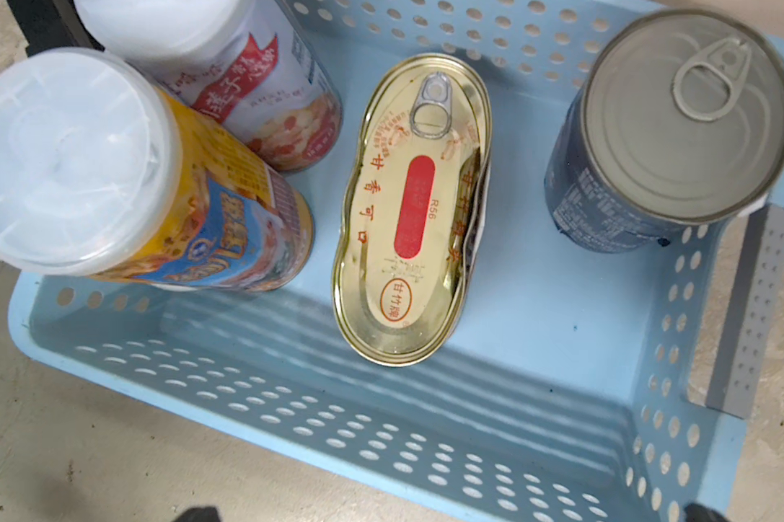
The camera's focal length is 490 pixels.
<question>What's the grasp width for the flat oval gold tin at (x=412, y=210)?</question>
<answer>Approx. 7 cm.</answer>
<question>i need the depth for the dark pull-tab can at (x=674, y=129)</question>
<answer>Approx. 18 cm.</answer>
<question>Please, the length of the flat oval gold tin at (x=412, y=210)?</question>
<answer>Approx. 15 cm.</answer>
<question>What depth does the camera see the flat oval gold tin at (x=412, y=210) at?</question>
<answer>Approx. 24 cm.</answer>
